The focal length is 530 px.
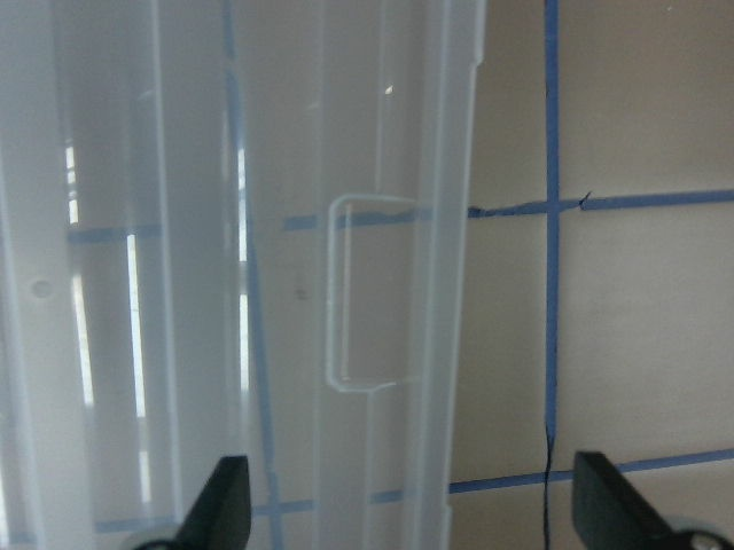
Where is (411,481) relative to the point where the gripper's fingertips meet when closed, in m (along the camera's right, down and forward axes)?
(0.021, 0.121, 0.295)

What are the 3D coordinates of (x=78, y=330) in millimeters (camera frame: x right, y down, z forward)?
(-222, 44, 397)

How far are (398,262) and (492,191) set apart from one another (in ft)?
0.301

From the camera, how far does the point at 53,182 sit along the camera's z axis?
0.375 m

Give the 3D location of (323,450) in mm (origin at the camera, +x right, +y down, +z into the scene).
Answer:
(-41, 149, 440)

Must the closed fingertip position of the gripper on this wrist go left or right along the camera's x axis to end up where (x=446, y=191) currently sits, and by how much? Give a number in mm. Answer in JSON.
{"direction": "right", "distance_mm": 45}

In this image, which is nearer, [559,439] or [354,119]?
[354,119]

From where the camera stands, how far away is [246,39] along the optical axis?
371mm

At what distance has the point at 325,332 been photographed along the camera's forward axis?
0.420m

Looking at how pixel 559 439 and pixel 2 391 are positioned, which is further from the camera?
pixel 559 439

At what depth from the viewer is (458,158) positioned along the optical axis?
40.5cm

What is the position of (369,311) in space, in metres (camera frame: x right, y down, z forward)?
(-0.003, 0.031, 0.421)

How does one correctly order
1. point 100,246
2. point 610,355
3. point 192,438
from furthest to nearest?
point 610,355 → point 192,438 → point 100,246

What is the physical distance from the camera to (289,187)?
1.296 feet

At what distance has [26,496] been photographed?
0.413 meters

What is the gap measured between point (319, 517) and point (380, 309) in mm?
189

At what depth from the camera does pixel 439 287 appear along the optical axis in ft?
1.389

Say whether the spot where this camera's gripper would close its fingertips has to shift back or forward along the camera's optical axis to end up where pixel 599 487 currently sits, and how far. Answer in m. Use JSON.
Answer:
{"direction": "back", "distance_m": 0.031}

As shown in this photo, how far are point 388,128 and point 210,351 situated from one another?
0.218 meters

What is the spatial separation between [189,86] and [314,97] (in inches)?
3.45

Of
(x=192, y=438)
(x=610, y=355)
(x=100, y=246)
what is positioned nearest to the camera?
(x=100, y=246)

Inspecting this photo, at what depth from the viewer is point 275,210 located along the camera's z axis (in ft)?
1.303

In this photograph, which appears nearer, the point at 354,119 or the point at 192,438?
the point at 354,119

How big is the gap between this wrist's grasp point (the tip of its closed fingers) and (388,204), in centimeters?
27.0

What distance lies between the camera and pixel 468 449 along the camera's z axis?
0.454 metres

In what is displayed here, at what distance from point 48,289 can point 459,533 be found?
0.392 m

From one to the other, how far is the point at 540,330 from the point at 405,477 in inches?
6.67
